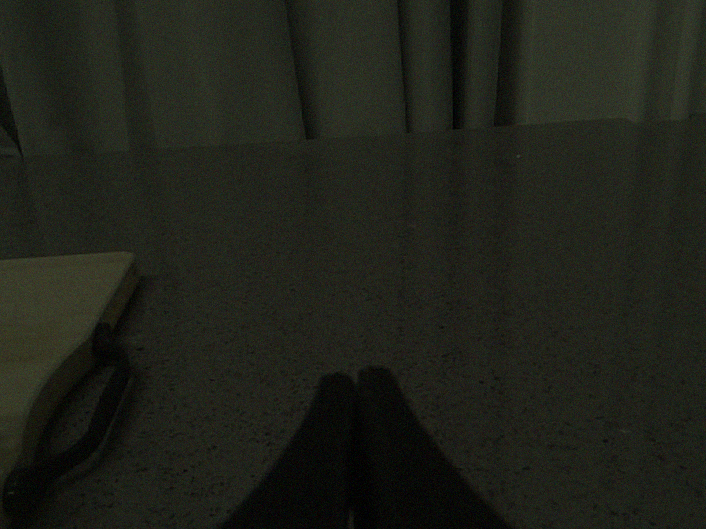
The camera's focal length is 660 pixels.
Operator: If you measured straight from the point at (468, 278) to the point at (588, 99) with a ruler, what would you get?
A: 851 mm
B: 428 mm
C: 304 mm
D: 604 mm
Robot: B
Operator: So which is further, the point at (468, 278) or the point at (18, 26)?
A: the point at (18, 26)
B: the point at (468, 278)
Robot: A
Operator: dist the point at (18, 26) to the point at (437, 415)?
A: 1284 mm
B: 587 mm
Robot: B
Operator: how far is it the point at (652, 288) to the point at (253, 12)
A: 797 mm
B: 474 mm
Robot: B
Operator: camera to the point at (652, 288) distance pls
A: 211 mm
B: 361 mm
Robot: B
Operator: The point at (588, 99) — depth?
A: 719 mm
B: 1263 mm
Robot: A
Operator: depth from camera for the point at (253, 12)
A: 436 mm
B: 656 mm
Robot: B
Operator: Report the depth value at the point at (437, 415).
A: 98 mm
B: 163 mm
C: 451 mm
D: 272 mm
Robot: D
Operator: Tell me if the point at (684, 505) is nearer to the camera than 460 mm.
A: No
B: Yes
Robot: B
